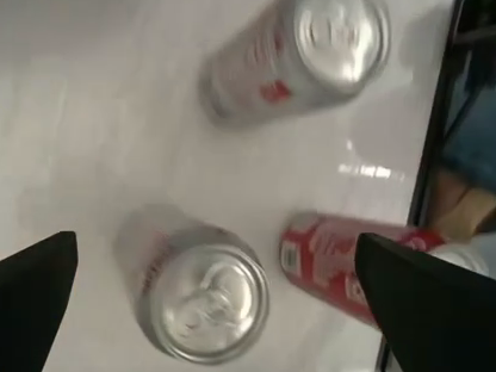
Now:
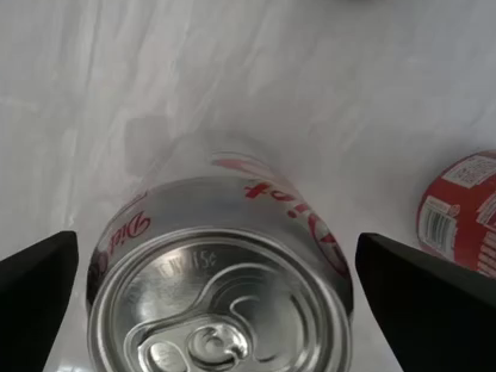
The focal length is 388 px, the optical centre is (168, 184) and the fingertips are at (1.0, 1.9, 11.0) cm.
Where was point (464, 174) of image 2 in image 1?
[300, 225]
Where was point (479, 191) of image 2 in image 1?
[308, 234]
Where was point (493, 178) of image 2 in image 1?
[312, 226]
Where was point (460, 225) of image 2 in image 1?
[302, 253]
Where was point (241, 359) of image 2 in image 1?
[227, 309]
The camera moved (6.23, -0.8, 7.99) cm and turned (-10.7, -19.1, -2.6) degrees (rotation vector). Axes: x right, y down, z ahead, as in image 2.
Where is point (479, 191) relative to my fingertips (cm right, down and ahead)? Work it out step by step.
Match in image 1: (308, 234)
Lens distortion: small, but the parallax is too slight for a reliable depth
Depth ≈ 14.7 cm
Right of the camera ≈ 12.0 cm
Down from the camera ≈ 0.3 cm
Offset = (right, down, depth) - fingertips = (12.0, 0.3, 14.7) - (1.0, 1.9, 11.0) = (11.0, -1.6, 3.7) cm
If I closed now, would that point be between the fingertips? no
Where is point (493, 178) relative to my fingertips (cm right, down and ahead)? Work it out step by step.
Match in image 1: (312, 226)
Lens distortion: small, but the parallax is too slight for a reliable depth
Depth ≈ 14.7 cm
Right of the camera ≈ 12.5 cm
Down from the camera ≈ -0.2 cm
Offset = (right, down, depth) - fingertips = (12.5, -0.2, 14.7) - (1.0, 1.9, 11.0) = (11.5, -2.1, 3.7) cm
If I closed now, would that point be between the fingertips? no
